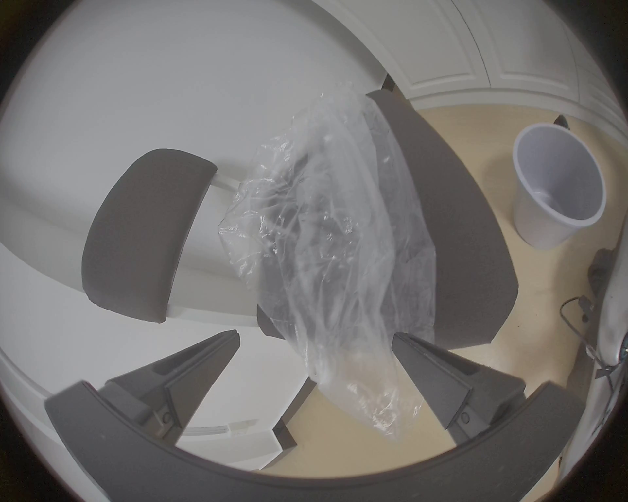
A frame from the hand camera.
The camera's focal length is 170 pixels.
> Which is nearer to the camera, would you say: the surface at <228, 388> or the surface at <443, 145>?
the surface at <443, 145>
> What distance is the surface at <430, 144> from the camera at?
about 13.1 cm
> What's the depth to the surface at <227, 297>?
about 40.3 cm
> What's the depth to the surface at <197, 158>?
about 33.8 cm
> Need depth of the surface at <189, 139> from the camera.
about 39.3 cm
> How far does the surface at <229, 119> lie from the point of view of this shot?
about 43.5 cm
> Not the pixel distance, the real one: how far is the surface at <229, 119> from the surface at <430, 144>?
about 59.9 cm
